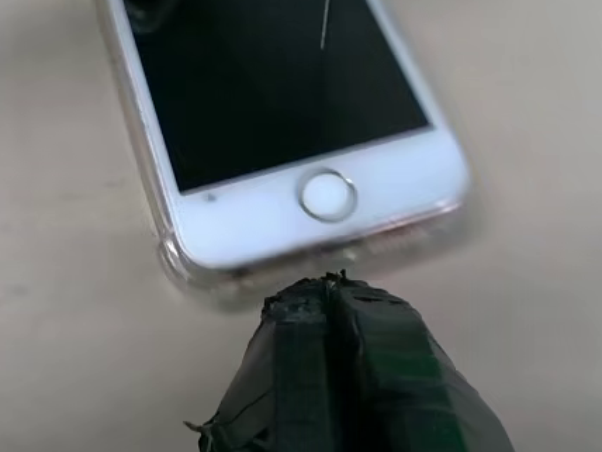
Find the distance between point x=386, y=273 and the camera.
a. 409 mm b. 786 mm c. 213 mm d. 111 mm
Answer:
d.
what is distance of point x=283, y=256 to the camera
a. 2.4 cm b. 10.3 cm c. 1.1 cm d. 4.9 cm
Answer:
b.
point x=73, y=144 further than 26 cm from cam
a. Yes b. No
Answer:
b.
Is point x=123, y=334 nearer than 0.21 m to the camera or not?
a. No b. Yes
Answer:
b.
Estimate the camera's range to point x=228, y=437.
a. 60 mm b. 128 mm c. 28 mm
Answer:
a.
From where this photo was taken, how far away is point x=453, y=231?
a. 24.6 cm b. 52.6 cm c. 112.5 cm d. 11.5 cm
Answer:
d.
